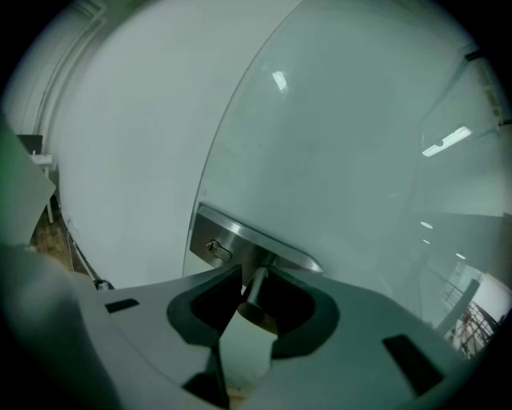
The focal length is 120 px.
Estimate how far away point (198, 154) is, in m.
0.156
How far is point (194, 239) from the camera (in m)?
0.145
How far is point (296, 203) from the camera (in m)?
0.117
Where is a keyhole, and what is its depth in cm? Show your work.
Position in the image: (217, 250)
Edges: (208, 242), (229, 260)
Size in the image = √((229 - 208)² + (260 - 242)²) = 28 px
Actual size ≈ 3.3 cm
Distance from the camera = focal length · actual size / size in the image = 120 · 3.3 / 28 = 14.1 cm
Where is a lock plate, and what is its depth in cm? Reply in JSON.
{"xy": [231, 240], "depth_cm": 13.2}
